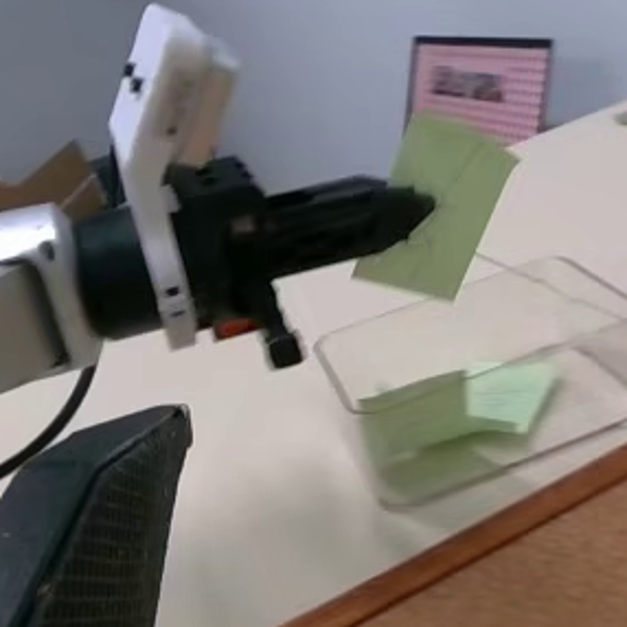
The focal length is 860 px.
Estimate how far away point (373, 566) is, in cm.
36.2
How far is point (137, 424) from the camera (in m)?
0.089
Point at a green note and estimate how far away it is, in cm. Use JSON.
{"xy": [448, 161], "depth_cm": 33.1}
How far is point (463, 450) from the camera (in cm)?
40.2
